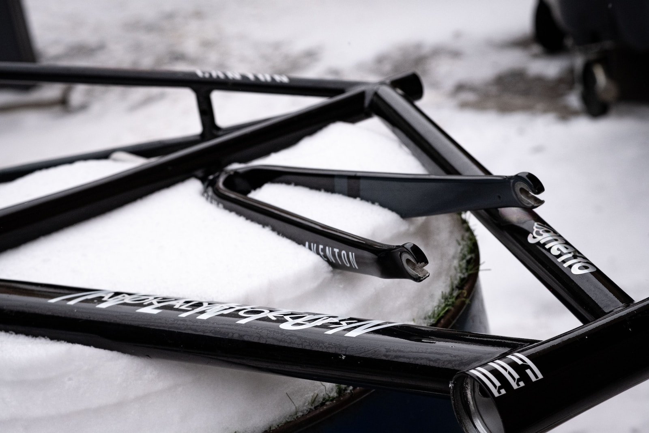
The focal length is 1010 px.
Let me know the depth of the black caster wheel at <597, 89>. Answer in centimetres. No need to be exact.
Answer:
289cm
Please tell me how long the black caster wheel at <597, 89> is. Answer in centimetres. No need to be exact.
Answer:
16cm
